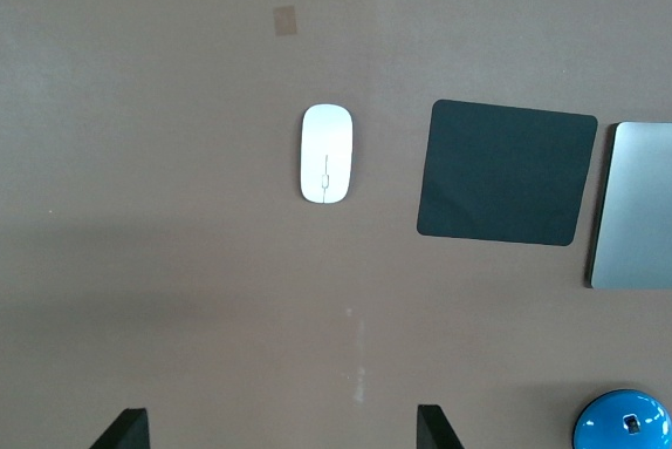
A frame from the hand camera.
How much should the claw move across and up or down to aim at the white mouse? right: 2.5 centimetres, up: 16.6 centimetres
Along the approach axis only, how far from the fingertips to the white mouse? 36.9 centimetres
